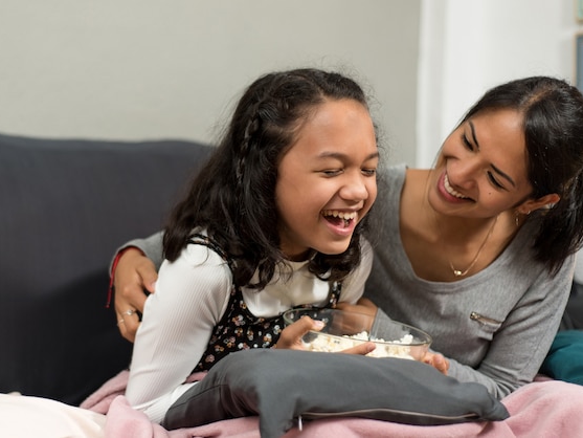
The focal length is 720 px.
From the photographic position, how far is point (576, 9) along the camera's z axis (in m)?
2.27

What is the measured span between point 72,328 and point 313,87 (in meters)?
0.70

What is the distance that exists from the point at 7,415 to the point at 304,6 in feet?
5.41

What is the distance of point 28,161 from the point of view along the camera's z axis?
1.51 m

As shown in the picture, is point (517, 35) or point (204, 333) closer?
point (204, 333)

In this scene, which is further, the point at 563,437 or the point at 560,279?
the point at 560,279

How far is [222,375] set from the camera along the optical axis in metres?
1.04

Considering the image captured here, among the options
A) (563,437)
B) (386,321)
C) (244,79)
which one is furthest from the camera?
(244,79)

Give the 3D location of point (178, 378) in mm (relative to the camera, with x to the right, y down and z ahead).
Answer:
(-195, 275, 1254)

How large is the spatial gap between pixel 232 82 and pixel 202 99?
115 mm

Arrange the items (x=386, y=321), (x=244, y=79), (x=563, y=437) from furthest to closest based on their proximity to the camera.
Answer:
(x=244, y=79), (x=386, y=321), (x=563, y=437)

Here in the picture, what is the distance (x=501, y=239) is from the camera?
1.59 m

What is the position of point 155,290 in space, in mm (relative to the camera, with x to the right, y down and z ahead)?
(-236, 125, 1264)

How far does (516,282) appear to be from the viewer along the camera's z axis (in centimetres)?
153

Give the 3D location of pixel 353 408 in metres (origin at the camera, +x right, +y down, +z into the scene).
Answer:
(0.08, 0.26, 0.98)

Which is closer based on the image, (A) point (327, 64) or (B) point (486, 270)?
(B) point (486, 270)

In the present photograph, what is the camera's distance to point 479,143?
4.52 ft

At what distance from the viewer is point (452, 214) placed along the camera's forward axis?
4.75ft

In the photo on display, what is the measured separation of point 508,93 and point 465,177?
19 centimetres

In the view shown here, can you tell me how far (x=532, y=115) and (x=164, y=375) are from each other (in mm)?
821

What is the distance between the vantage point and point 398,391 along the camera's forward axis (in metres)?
1.01

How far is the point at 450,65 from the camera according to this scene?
2550 mm

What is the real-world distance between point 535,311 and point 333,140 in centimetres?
63
